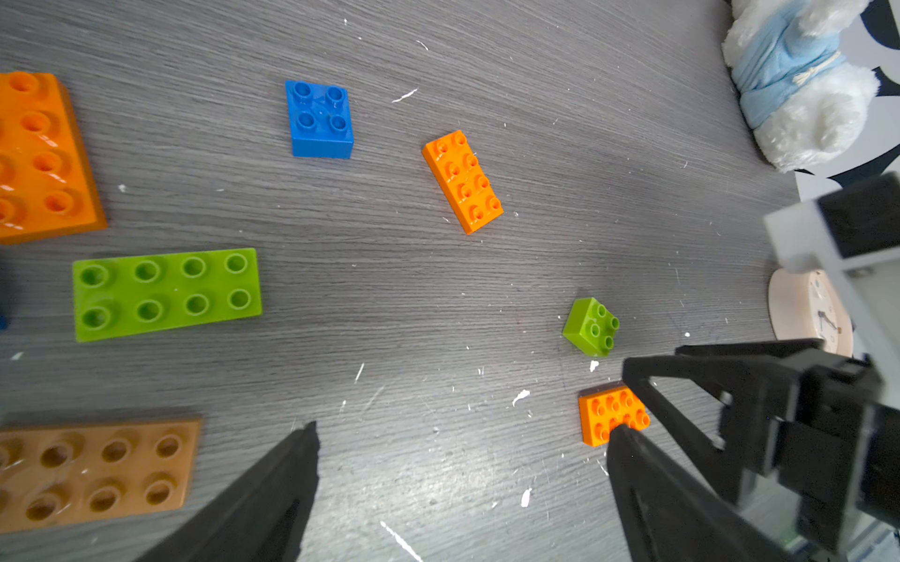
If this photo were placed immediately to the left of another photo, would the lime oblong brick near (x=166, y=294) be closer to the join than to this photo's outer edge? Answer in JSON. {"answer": "no"}
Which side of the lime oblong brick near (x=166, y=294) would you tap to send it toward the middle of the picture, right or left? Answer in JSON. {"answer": "left"}
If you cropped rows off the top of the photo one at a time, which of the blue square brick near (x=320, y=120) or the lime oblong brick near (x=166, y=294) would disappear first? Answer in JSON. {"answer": "the blue square brick"}
